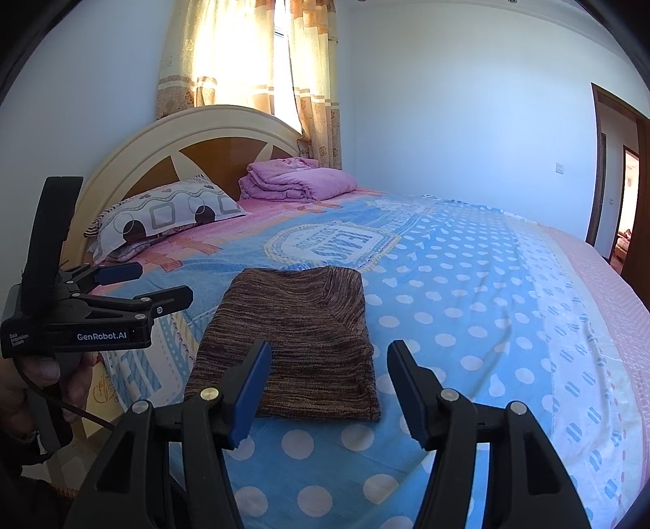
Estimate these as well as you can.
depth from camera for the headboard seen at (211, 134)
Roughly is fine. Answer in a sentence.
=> The distance from the camera to the headboard seen at (211, 134) comes out to 98 centimeters.
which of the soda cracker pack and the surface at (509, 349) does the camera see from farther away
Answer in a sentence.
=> I don't see any soda cracker pack in this image.
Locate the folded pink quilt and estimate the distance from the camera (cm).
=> (297, 179), 111 centimeters
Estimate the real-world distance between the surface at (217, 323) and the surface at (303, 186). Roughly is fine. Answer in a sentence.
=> Measured in 3D, the distance from the surface at (217, 323) to the surface at (303, 186) is 95 centimeters.
